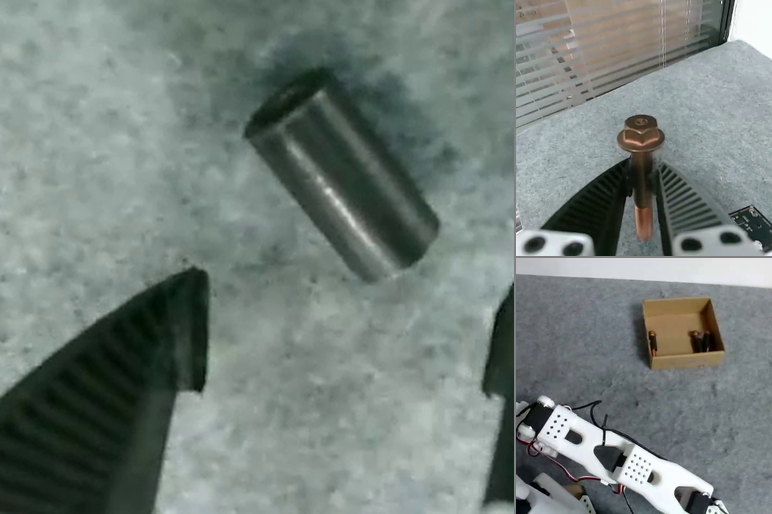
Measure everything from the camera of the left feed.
Width of the centre-frame sleeve located at column 343, row 177 please.
A. 0.039 meters
B. 0.019 meters
-> B. 0.019 meters
Range to the centre-frame sleeve located at column 343, row 177?
A. 0.226 meters
B. 0.386 meters
C. 0.133 meters
-> C. 0.133 meters
